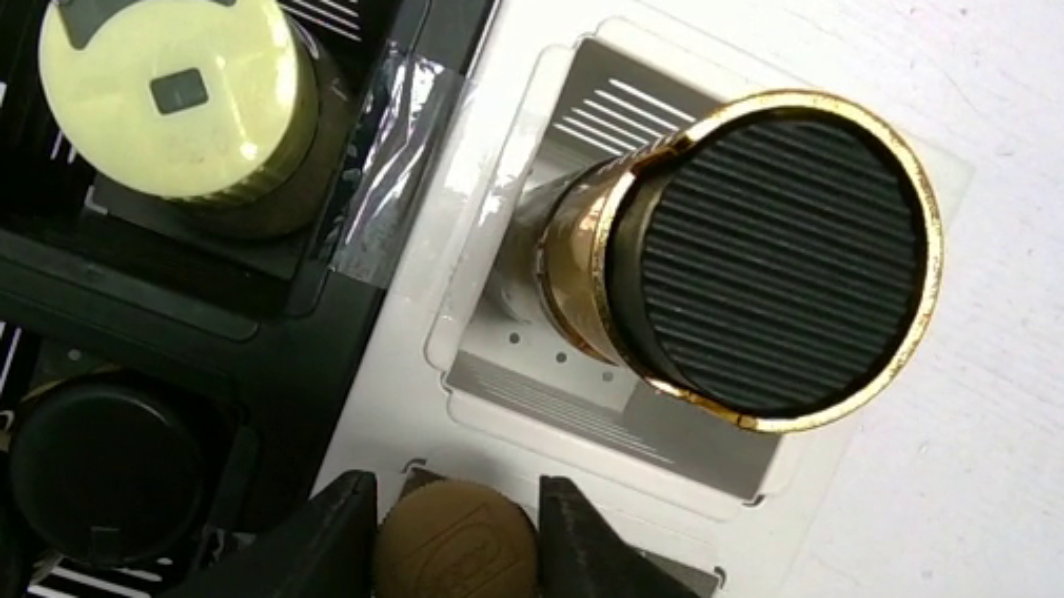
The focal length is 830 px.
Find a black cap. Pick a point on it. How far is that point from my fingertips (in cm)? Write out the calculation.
Where the fingertips would meet: at (455, 491), depth: about 14.9 cm
Black cap: at (110, 474), depth: about 16.4 cm
Ahead = object depth - fingertip depth = 16.4 - 14.9 = 1.5 cm
Right of the fingertips: about -6.9 cm
Down from the fingertips: about -0.1 cm
Distance = sqrt(ahead^2 + right^2 + down^2) = sqrt(1.5^2 + (-6.9)^2 + (-0.1)^2) = 7.1 cm
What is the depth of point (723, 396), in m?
0.106
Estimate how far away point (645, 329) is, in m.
0.106
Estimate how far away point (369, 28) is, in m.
0.182
